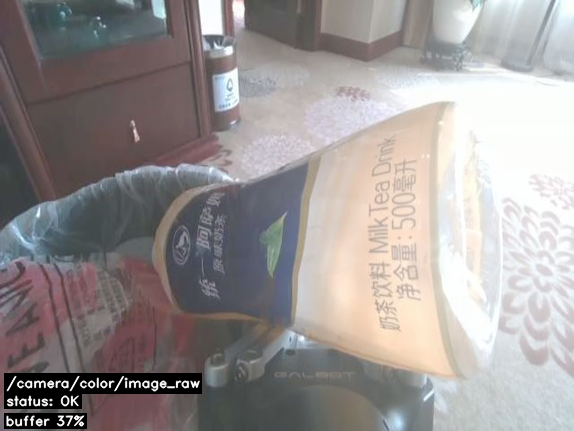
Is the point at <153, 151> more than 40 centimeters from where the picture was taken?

Yep.

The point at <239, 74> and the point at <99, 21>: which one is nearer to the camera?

The point at <99, 21>, by the look of it.

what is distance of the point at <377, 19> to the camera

Somewhere near 209 centimeters.

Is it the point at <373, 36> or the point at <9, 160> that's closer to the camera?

The point at <9, 160>, by the look of it.

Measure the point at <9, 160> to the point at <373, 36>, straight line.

Around 211 centimeters.

